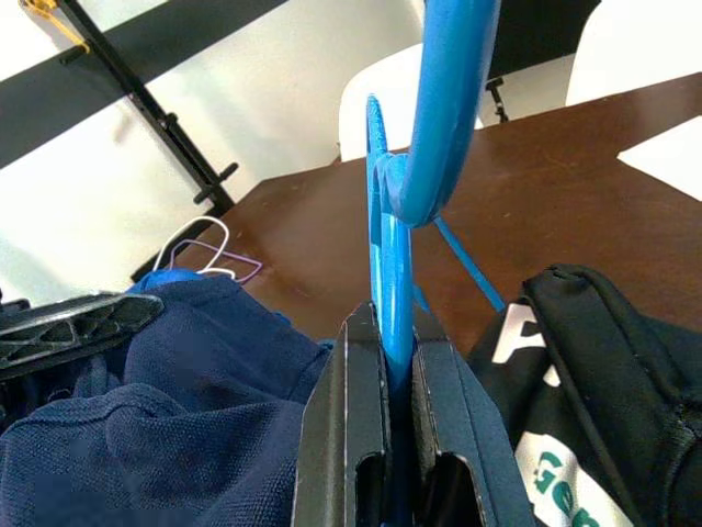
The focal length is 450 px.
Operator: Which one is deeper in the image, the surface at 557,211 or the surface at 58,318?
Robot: the surface at 557,211
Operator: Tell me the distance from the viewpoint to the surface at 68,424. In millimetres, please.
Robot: 137 mm
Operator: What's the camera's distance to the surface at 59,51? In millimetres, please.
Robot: 1116 mm
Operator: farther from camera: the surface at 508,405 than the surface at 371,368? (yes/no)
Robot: yes
